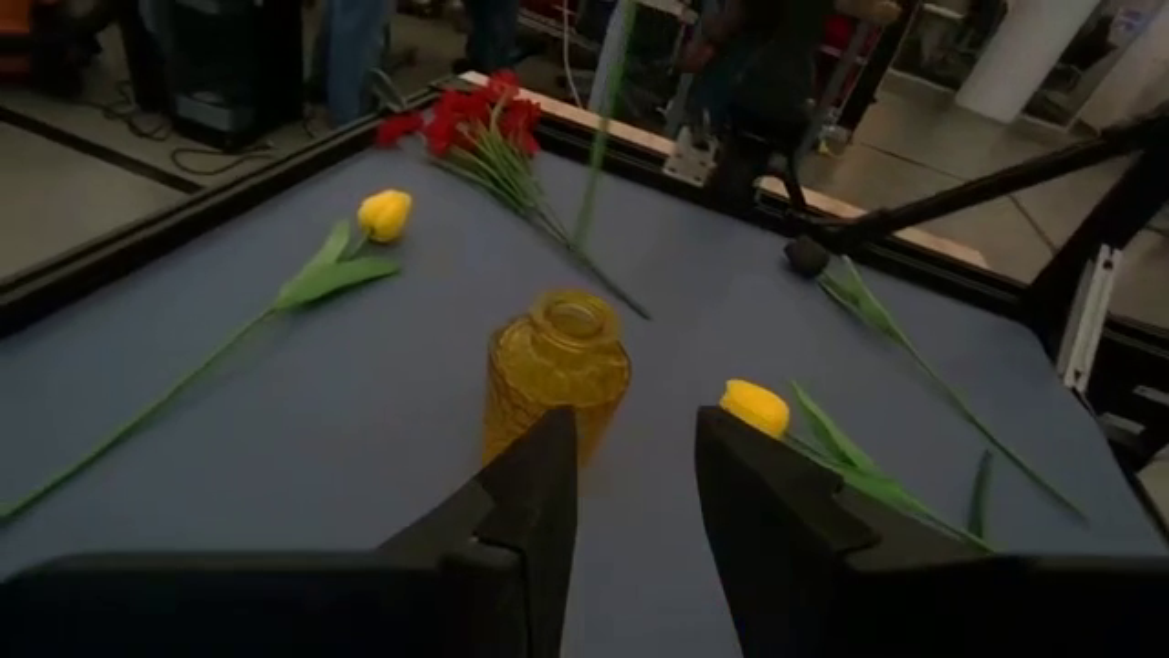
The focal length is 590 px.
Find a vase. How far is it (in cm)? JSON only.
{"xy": [558, 359], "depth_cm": 28.6}
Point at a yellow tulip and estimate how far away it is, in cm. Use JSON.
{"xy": [384, 211], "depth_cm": 46.1}
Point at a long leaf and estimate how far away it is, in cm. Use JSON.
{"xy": [335, 276], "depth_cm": 41.0}
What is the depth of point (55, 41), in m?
2.19
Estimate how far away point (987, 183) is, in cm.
60.4
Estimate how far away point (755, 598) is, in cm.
7.9
